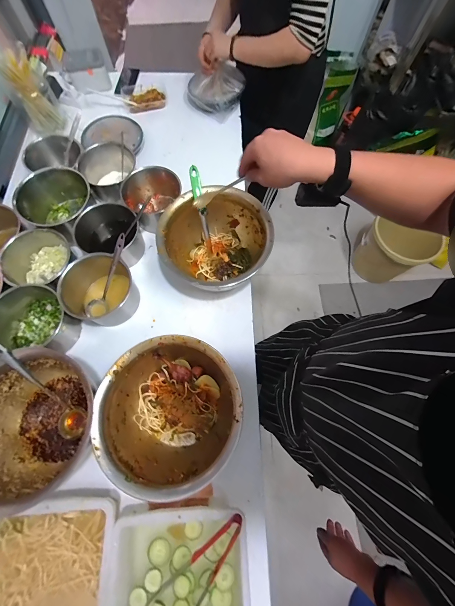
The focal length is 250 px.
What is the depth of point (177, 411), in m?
0.475
